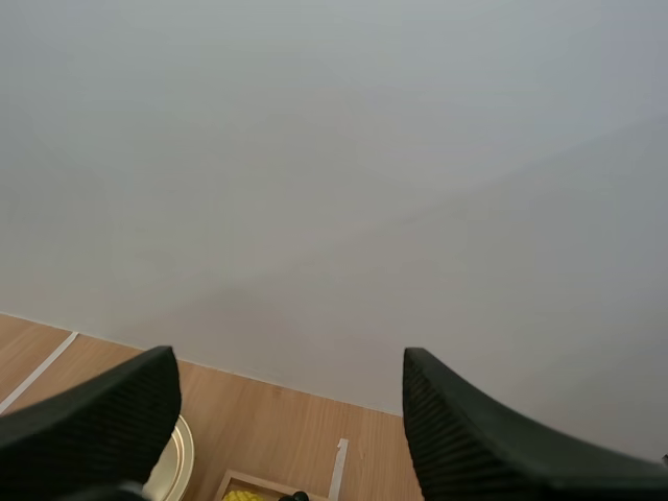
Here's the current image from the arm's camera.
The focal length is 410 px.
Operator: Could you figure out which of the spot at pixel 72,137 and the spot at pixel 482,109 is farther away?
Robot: The spot at pixel 72,137
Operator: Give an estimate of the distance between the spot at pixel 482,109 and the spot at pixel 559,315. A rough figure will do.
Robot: 10 in
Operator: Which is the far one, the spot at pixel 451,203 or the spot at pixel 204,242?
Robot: The spot at pixel 204,242
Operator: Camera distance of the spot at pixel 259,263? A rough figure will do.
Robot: 19 in
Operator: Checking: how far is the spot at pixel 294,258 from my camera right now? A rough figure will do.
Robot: 18 in
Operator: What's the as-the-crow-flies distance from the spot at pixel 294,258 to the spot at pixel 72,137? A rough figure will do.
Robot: 11 in
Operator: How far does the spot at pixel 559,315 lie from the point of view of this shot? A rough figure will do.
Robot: 17 in
